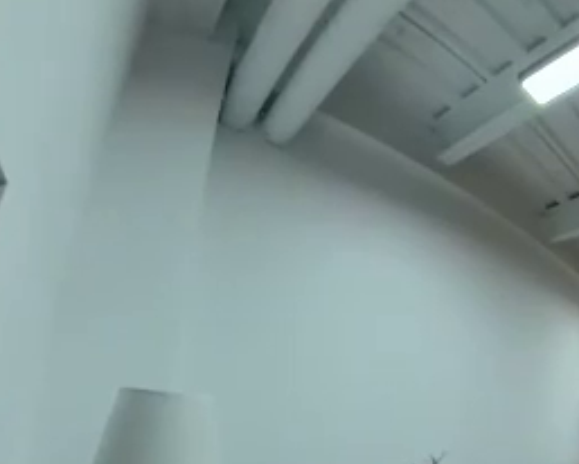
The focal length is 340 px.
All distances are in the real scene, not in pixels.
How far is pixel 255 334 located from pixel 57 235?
0.805 metres

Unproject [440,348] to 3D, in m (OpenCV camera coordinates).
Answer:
(0.830, 0.596, 1.695)

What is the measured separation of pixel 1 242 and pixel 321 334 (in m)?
1.221

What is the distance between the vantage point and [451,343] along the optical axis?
1.747 metres

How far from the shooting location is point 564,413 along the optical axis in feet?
7.069

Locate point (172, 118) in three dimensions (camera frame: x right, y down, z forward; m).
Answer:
(-0.437, -0.449, 1.273)

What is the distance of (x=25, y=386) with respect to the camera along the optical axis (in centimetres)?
57.4

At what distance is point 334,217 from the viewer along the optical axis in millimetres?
1693

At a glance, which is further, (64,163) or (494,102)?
(494,102)

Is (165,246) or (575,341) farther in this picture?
(575,341)

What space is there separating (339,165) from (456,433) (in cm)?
158.6

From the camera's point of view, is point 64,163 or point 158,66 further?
point 158,66

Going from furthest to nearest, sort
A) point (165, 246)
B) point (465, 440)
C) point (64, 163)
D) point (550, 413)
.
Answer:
1. point (550, 413)
2. point (465, 440)
3. point (165, 246)
4. point (64, 163)

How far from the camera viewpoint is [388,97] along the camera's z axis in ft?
6.910

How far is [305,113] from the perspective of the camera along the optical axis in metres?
1.574

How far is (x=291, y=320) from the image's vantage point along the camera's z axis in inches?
53.60

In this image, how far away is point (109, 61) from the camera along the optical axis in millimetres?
847

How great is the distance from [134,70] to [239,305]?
102.8 centimetres

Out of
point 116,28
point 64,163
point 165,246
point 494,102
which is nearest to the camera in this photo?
point 64,163

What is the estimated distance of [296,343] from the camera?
132.9 centimetres

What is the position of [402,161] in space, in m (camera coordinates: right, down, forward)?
(0.681, -0.445, 2.083)

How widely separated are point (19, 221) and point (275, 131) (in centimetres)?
135.4

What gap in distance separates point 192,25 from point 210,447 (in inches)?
64.35
